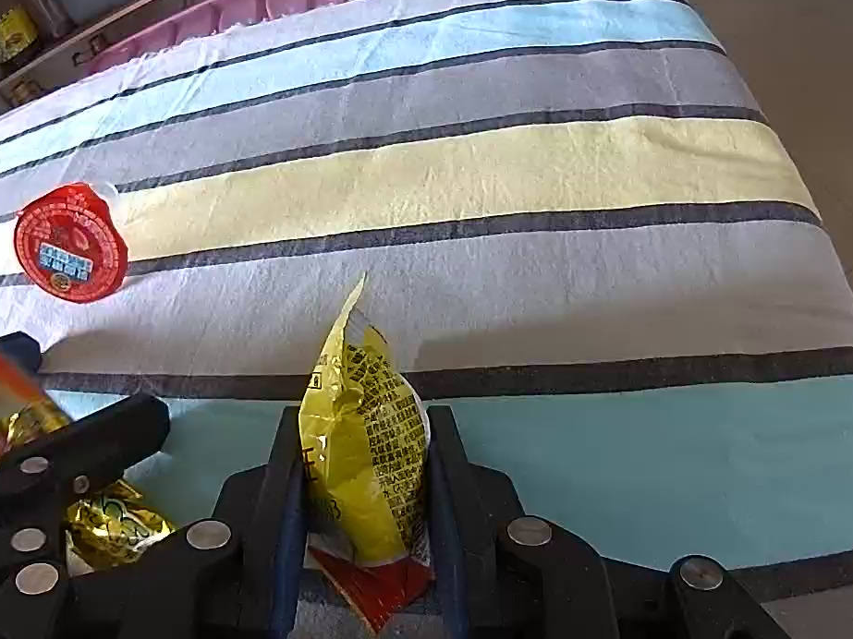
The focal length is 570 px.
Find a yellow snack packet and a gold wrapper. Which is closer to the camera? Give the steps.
Yellow snack packet: pixel (361, 420), depth ≈ 9.5 cm
Gold wrapper: pixel (2, 403), depth ≈ 13.8 cm
Compare the depths: 9.5 < 13.8
Answer: yellow snack packet
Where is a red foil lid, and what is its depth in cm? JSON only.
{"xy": [68, 245], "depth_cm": 18.8}
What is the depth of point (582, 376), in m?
0.125
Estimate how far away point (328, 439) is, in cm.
9.4
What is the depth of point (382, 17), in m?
0.279
